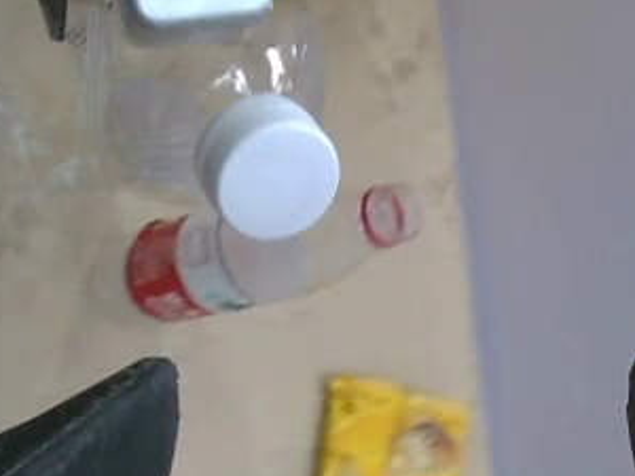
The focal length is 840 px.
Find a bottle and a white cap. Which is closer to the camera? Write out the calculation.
Bottle: at (191, 269), depth ≈ 45.5 cm
White cap: at (267, 163), depth ≈ 24.0 cm
Comparison: 24.0 < 45.5
Closer: white cap
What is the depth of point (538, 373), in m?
0.84
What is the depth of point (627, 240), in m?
0.79
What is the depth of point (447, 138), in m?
0.89
